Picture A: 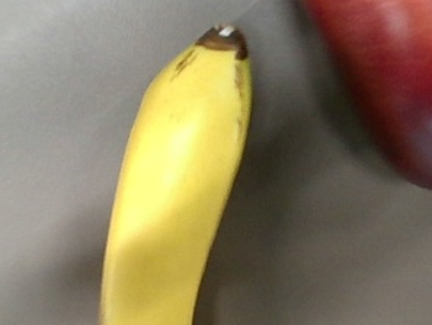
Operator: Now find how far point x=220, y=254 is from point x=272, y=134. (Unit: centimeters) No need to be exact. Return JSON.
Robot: {"estimate_cm": 5}
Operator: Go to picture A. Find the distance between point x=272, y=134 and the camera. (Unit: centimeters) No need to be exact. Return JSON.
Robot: {"estimate_cm": 20}
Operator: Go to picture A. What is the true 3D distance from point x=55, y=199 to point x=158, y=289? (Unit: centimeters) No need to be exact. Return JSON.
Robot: {"estimate_cm": 6}
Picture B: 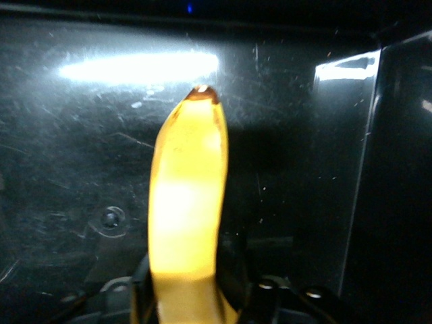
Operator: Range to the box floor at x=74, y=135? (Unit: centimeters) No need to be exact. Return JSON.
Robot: {"estimate_cm": 14}
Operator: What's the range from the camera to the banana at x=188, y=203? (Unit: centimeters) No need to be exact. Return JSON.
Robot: {"estimate_cm": 12}
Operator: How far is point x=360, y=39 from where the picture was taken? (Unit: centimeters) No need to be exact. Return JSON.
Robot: {"estimate_cm": 14}
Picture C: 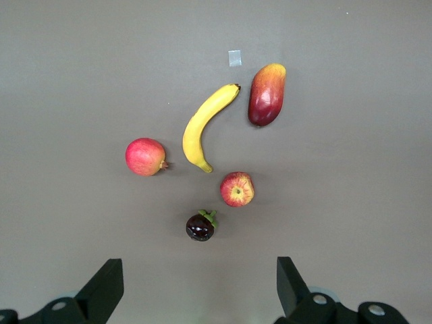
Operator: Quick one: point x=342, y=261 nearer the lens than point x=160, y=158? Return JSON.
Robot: {"estimate": false}
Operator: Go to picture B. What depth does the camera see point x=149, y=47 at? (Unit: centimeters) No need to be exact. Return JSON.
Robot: {"estimate_cm": 13}
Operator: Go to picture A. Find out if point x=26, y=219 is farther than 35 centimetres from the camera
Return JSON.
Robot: {"estimate": false}
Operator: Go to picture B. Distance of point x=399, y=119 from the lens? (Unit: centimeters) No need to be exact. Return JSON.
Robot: {"estimate_cm": 14}
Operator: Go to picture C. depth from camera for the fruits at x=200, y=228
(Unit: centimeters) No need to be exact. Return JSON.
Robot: {"estimate_cm": 54}
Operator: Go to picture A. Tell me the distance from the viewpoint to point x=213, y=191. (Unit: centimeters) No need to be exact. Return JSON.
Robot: {"estimate_cm": 17}
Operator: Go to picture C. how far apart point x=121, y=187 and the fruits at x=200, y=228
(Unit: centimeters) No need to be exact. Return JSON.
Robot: {"estimate_cm": 20}
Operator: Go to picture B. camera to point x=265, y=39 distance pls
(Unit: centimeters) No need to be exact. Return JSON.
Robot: {"estimate_cm": 14}
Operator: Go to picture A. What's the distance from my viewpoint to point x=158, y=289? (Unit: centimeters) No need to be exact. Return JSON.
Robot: {"estimate_cm": 18}
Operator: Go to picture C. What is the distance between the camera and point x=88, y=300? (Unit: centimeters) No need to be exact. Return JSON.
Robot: {"estimate_cm": 11}
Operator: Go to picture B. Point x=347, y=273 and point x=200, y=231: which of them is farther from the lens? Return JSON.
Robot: {"estimate": "point x=347, y=273"}
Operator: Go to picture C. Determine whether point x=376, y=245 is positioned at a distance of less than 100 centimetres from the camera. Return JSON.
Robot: {"estimate": true}
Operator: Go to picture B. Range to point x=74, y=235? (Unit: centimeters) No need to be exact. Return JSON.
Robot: {"estimate_cm": 15}
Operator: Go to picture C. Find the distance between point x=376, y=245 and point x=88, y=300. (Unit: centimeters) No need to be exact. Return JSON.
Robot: {"estimate_cm": 65}
